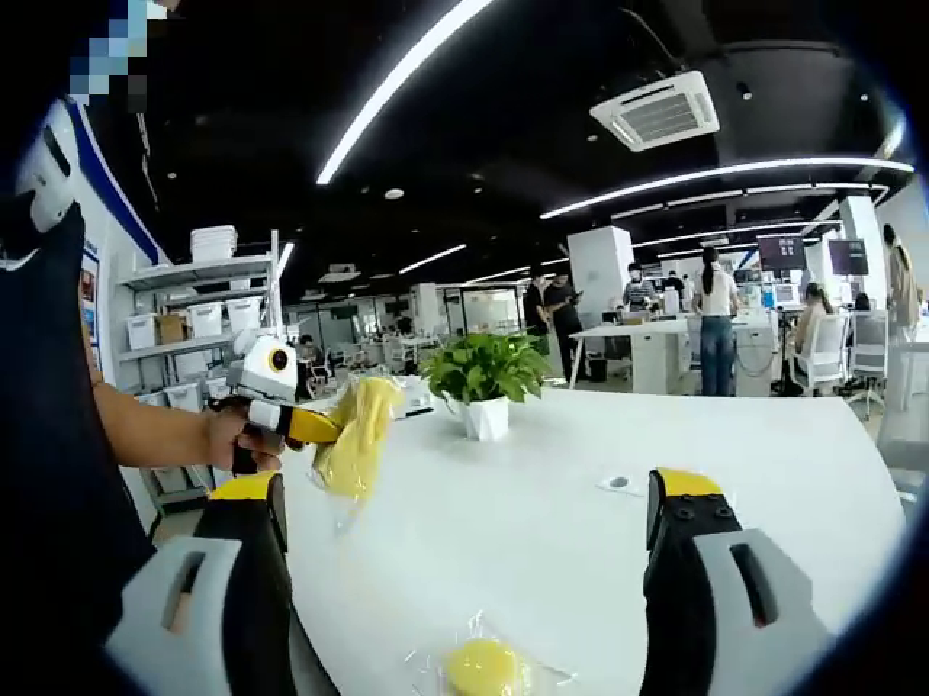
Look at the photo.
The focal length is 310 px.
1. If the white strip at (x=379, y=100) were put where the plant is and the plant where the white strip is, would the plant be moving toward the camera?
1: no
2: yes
1: no
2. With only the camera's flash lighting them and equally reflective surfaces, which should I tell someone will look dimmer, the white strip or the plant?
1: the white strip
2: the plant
1: the white strip
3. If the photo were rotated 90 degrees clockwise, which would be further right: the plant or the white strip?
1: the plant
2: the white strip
2: the white strip
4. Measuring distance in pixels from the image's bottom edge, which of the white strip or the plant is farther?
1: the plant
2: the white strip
2: the white strip
